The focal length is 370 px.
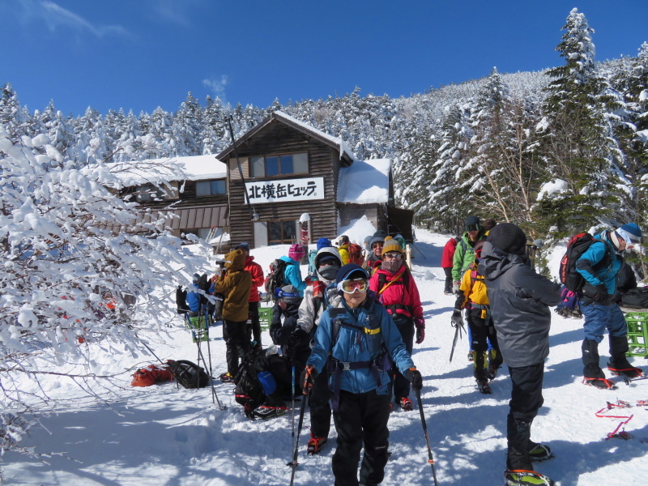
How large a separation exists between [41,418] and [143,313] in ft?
5.10

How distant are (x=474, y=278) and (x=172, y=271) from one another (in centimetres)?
389

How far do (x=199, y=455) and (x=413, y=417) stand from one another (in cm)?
241

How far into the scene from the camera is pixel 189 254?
10.6 feet

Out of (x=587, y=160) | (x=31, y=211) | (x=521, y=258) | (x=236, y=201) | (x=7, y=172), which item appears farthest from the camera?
(x=236, y=201)

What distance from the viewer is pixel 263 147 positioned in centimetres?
1984

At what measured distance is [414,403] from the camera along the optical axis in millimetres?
4809

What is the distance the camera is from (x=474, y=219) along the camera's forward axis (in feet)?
19.4

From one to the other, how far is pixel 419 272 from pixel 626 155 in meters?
11.1

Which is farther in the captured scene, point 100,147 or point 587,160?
point 587,160

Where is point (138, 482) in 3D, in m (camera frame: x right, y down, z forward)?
(-1.47, 1.89, 2.91)

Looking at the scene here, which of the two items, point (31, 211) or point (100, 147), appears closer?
point (31, 211)

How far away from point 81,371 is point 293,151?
1511 cm

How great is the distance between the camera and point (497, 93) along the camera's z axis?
32.1 metres

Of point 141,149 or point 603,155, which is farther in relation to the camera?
point 603,155

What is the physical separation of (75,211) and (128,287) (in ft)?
2.28

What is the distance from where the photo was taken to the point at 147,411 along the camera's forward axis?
4250mm

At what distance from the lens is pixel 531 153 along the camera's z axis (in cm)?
1998

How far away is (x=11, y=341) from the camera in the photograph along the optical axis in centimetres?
212

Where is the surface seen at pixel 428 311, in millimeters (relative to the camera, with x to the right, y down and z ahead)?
(2967, 1951, 10516)

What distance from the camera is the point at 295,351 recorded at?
4.07 meters

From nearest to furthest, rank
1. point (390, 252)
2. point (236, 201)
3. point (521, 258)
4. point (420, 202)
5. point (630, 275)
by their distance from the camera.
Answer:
point (521, 258)
point (390, 252)
point (630, 275)
point (236, 201)
point (420, 202)

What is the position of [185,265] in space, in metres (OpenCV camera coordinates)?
(-1.17, 0.19, 3.12)
